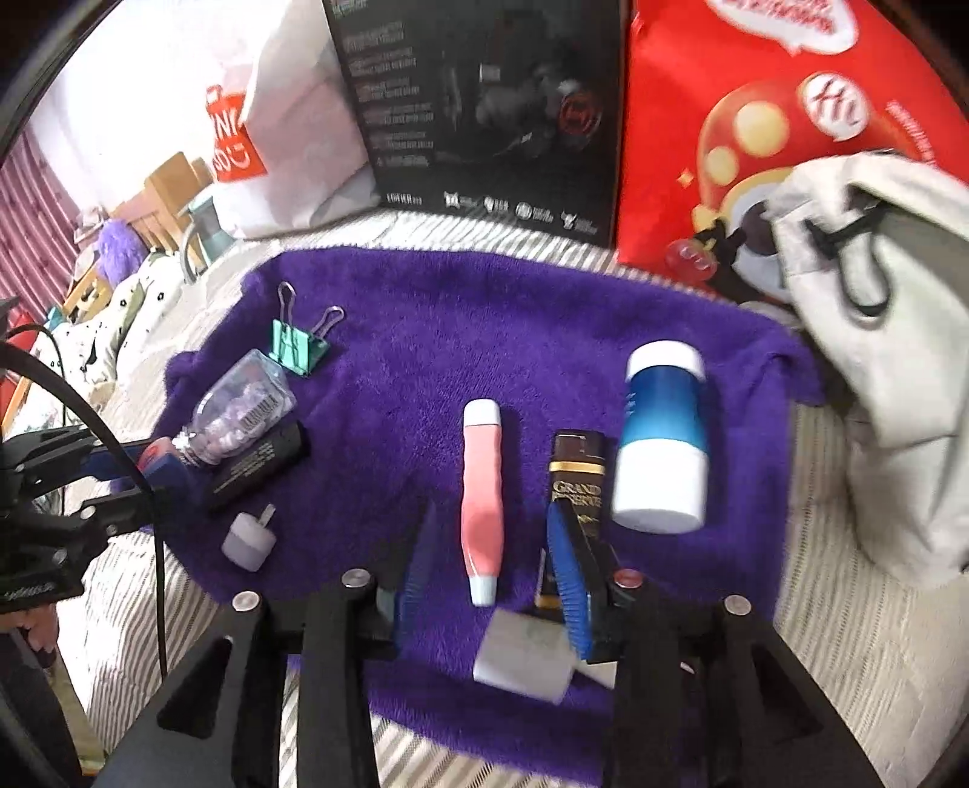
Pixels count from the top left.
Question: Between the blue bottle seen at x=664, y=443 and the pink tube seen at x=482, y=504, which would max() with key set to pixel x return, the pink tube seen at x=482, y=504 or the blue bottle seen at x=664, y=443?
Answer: The blue bottle.

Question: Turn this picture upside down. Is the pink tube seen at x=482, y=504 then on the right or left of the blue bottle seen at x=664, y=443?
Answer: Right.

